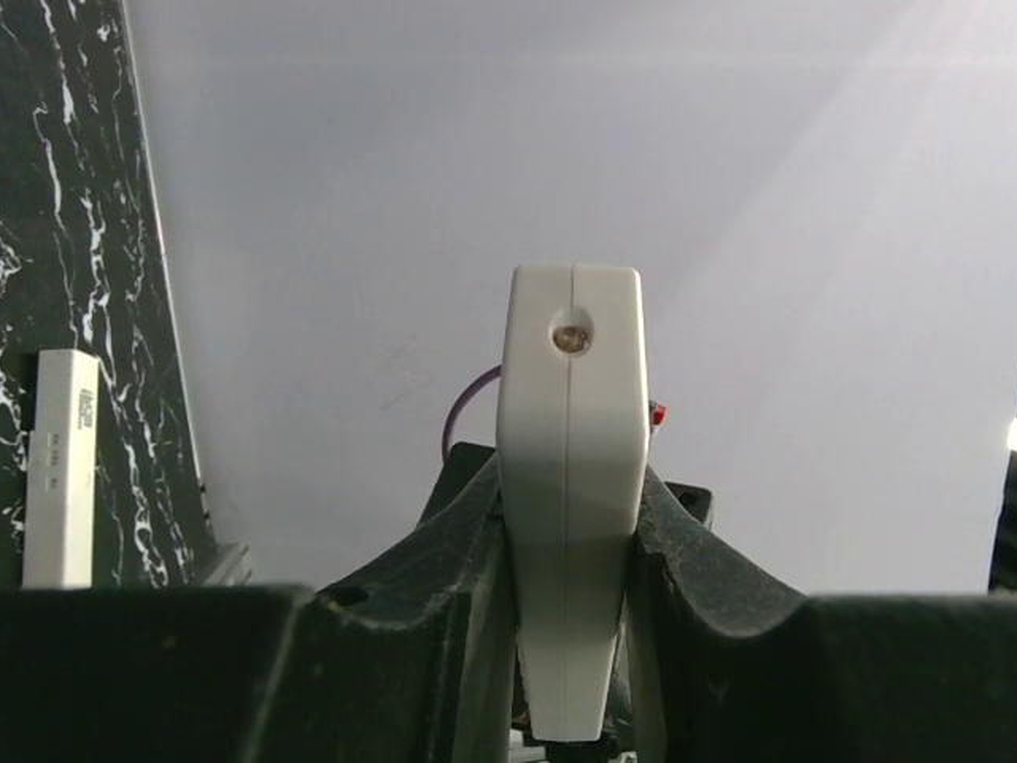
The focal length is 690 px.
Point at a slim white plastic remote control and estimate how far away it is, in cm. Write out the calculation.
Location: (569, 399)
Edge pixels: (504, 501), (639, 505)
Apparent size = √((639 − 504)² + (505 − 501)²) = 135 px
Physical size ≈ 1.9 cm
Distance = focal length × physical size ÷ apparent size = 690 × 1.9 ÷ 135 = 9.7 cm
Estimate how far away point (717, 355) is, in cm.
78.3
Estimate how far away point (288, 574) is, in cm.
77.6
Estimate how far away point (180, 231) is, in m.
0.692
